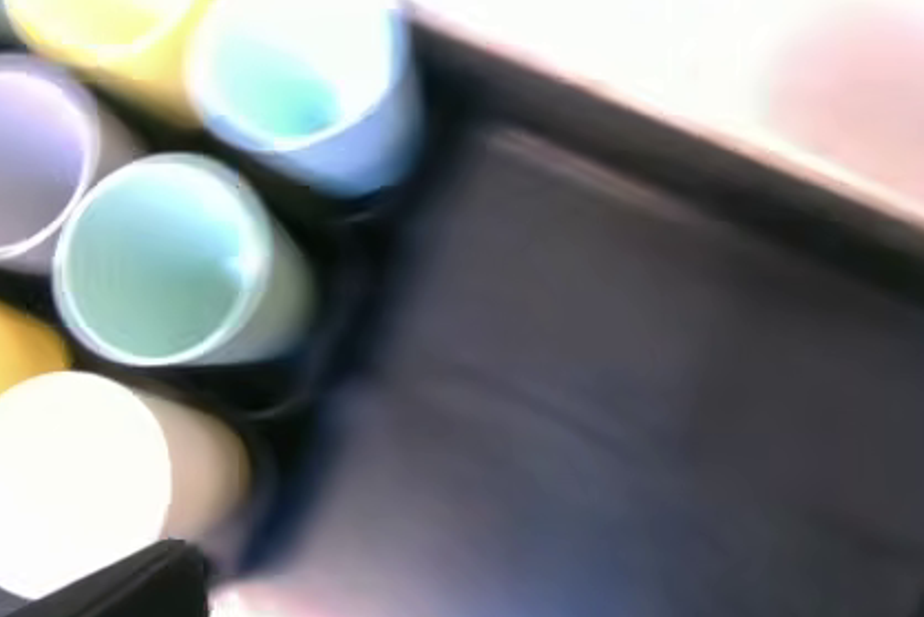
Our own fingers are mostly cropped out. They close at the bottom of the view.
- What is the projected distance from the fingertips to the white cup along the approach direction?
- 12.4 centimeters
- What lateral offset do the fingertips have to make up to be aligned with the tray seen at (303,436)?
- left 11.8 centimeters
- Figure out whether the white cup lies left or right of the hand.
- left
- How far away along the pointing direction is the tray from the gripper fingertips?
- 20.0 centimeters
